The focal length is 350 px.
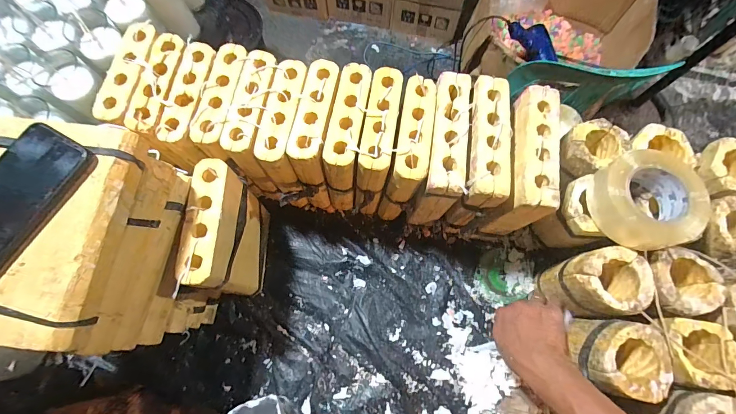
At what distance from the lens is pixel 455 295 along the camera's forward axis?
596 mm

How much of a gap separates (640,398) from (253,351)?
1.764ft

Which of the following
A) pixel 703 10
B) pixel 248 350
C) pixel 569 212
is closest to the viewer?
pixel 569 212

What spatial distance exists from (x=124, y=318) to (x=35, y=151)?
185 millimetres

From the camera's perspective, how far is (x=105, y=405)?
113.5cm

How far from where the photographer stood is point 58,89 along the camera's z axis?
564mm

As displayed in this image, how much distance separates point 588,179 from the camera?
1.654 feet

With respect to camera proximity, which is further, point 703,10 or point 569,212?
point 703,10

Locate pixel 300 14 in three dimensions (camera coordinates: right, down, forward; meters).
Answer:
(-0.306, -0.866, 1.565)

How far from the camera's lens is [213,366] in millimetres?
562

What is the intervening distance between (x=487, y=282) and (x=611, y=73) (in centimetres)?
54.5

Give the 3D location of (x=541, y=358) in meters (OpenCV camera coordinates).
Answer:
(0.215, 0.187, 0.429)

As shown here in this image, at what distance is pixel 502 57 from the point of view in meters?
0.927

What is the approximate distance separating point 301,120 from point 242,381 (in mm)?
419

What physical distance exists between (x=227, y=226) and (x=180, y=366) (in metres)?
0.277

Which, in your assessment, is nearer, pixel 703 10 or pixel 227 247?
pixel 227 247

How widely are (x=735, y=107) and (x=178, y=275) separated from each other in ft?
7.151

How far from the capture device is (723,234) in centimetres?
47.6

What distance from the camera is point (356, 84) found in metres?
0.491

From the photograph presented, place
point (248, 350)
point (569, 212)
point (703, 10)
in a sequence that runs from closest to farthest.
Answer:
1. point (569, 212)
2. point (248, 350)
3. point (703, 10)

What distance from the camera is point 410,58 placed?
61.53 inches

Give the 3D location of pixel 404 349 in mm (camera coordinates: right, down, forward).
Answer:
(61, 234, 571)

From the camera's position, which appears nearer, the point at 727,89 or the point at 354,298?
the point at 354,298
